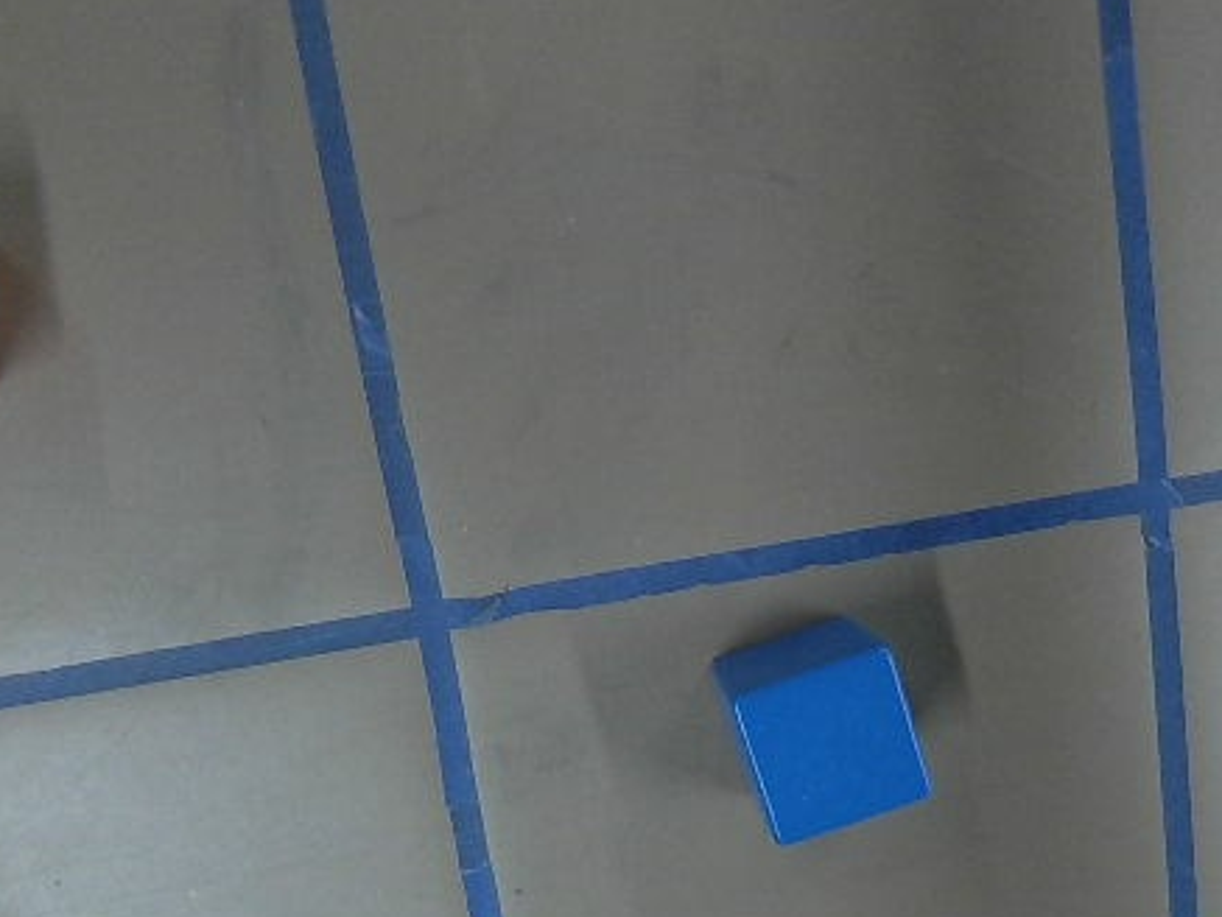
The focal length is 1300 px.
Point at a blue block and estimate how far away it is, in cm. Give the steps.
Position in the image: (829, 742)
Opposite edges: (794, 635), (856, 821)
Size in the image = sqrt((856 - 794)^2 + (821 - 635)^2) = 196 px
Actual size: about 6.1 cm
Distance = focal length * actual size / size in the image = 1300 * 6.1 / 196 = 40.5 cm
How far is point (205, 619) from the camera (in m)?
0.402
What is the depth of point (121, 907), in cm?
41.8
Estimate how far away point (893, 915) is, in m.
0.444
